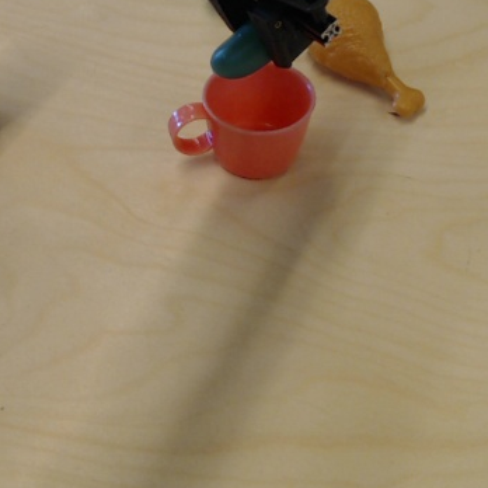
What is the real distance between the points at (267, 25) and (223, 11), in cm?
4.7
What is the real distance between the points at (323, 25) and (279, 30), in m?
0.021
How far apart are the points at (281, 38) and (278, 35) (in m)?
0.003
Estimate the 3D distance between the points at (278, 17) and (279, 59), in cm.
4.2
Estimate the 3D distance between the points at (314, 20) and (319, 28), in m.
0.005
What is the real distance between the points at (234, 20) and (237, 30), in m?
0.008
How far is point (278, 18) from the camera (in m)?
0.373
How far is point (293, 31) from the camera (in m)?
0.387
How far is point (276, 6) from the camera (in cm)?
37.4
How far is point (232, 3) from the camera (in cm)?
42.2
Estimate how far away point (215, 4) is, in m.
0.423
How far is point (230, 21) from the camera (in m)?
0.430
